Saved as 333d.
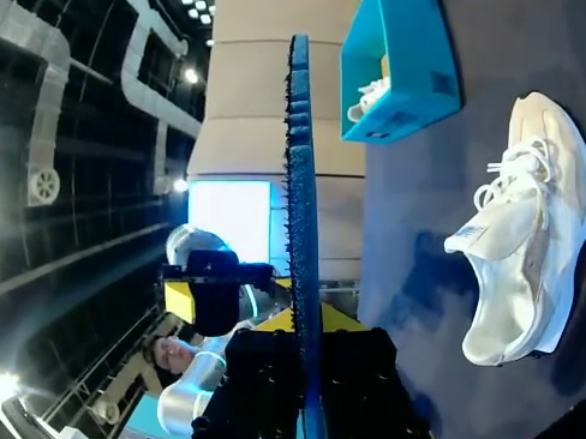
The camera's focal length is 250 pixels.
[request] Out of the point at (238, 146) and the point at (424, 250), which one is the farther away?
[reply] The point at (238, 146).
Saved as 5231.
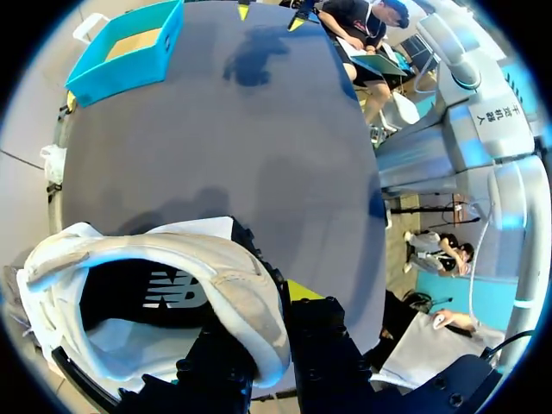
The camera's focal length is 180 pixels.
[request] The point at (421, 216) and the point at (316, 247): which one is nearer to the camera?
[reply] The point at (316, 247).
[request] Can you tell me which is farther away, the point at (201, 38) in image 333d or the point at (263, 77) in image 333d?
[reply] The point at (201, 38) in image 333d.
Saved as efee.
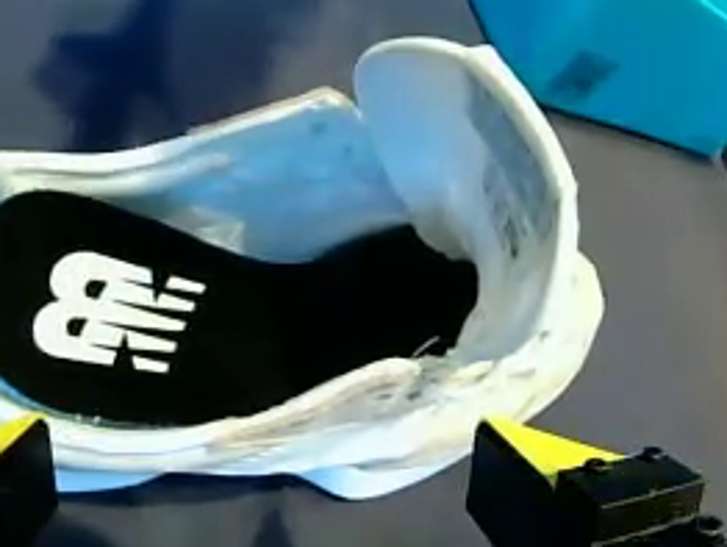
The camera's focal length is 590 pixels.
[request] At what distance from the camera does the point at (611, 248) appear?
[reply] 0.4 m.
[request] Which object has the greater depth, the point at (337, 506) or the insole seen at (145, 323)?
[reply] The point at (337, 506).
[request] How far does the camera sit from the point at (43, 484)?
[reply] 0.1 m.
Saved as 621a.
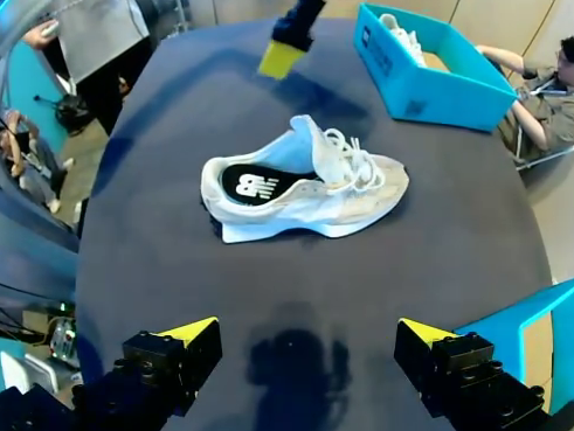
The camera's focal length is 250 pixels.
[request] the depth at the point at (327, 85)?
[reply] 0.5 m.
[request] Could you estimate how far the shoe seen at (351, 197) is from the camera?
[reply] 0.3 m.
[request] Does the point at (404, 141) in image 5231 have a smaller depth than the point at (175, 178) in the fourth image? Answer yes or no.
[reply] No.
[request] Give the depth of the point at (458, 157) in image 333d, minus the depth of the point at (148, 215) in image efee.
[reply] 0.2 m.
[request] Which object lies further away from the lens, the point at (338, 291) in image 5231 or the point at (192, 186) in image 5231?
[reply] The point at (338, 291) in image 5231.
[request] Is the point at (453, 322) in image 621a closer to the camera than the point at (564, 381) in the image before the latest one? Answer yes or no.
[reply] No.
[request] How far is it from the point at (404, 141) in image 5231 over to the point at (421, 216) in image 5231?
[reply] 1.7 m.
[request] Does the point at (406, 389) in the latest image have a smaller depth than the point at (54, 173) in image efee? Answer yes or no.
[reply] No.
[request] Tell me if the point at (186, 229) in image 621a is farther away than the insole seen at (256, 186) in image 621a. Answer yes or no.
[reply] Yes.
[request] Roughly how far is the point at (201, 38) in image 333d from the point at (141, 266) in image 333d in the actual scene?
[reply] 6.5 m.
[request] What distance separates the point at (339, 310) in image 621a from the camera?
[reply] 0.3 m.
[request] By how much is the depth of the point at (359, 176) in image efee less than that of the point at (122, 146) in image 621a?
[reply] 0.3 m.
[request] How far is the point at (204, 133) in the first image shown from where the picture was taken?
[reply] 2.1 m.
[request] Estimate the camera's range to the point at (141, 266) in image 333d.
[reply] 6.0 m.
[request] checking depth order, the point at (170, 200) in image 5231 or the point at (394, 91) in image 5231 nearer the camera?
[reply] The point at (170, 200) in image 5231.
